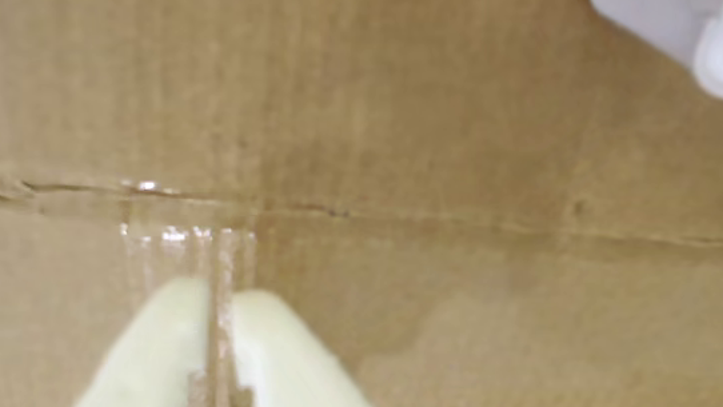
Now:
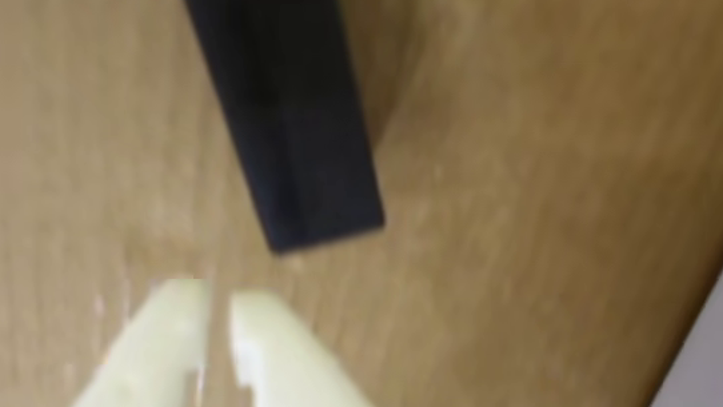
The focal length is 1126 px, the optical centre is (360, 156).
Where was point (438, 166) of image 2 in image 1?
out of view
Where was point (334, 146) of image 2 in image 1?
out of view
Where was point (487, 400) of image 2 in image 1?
out of view
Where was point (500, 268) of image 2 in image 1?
out of view
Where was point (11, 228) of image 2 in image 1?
out of view
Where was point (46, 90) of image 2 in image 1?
out of view
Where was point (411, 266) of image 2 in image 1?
out of view
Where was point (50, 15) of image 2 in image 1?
out of view
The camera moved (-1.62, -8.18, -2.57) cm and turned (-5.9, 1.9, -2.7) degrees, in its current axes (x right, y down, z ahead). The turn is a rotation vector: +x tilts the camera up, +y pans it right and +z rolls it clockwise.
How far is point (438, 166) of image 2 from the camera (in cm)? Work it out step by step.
Match in image 1: out of view, so can't triangulate
Depth ≈ 14.6 cm
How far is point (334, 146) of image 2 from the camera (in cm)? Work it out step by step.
Match in image 1: out of view, so can't triangulate
Depth ≈ 12.6 cm
